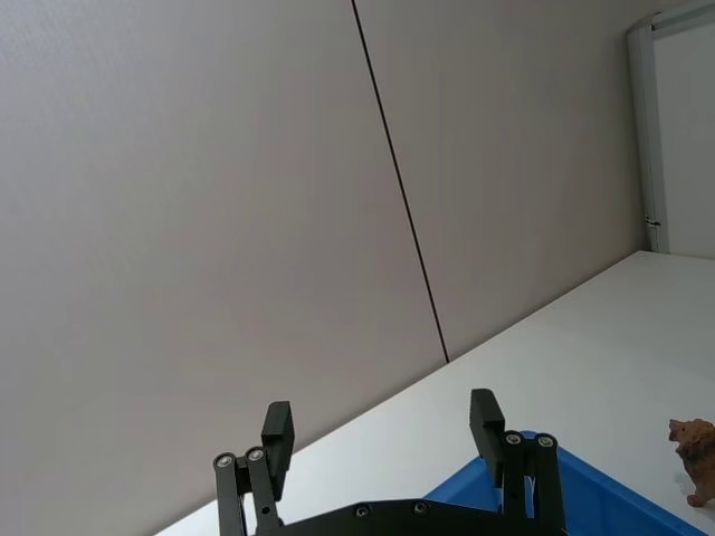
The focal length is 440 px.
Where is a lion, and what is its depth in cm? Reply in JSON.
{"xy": [695, 446], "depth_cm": 31.2}
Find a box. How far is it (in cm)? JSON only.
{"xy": [581, 504], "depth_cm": 31.6}
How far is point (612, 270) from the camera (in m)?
0.724
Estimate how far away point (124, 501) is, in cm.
45.6
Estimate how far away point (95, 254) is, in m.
0.411
